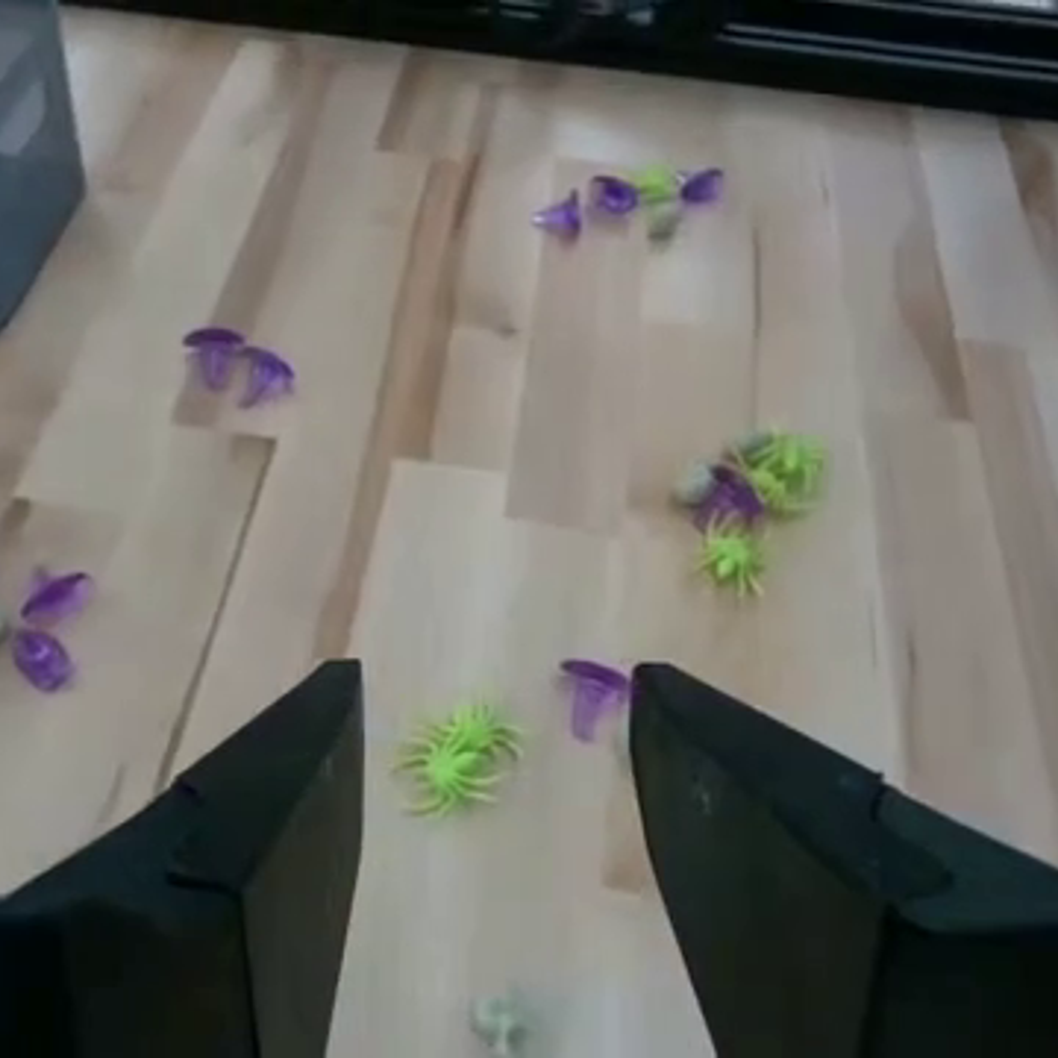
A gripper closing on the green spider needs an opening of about 0.038 m.
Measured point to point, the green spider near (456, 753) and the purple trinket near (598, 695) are 0.051 m apart.
